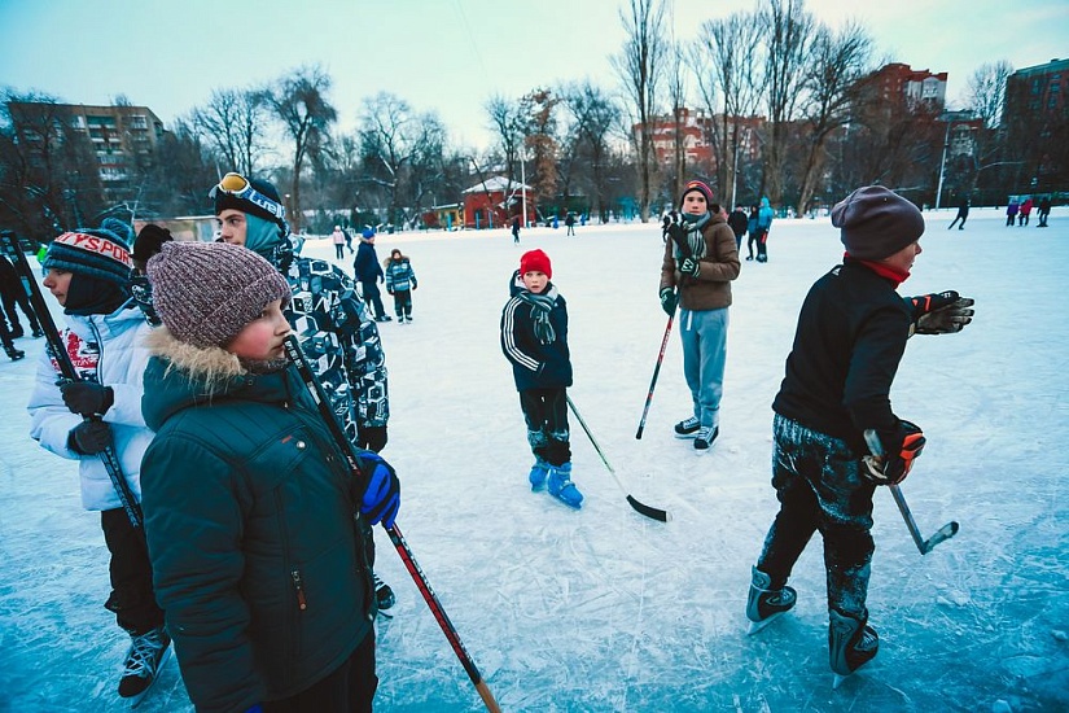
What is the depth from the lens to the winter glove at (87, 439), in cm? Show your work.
Edge pixels: (68, 436), (112, 437)
Real size parallel to the image plane ~ 15.8 cm
Apparent size = sqrt((112 - 68)**2 + (437 - 436)**2) = 44 px
Focal length ~ 510 px
Depth = focal length * real size / apparent size = 510 * 15.8 / 44 = 183.1 cm
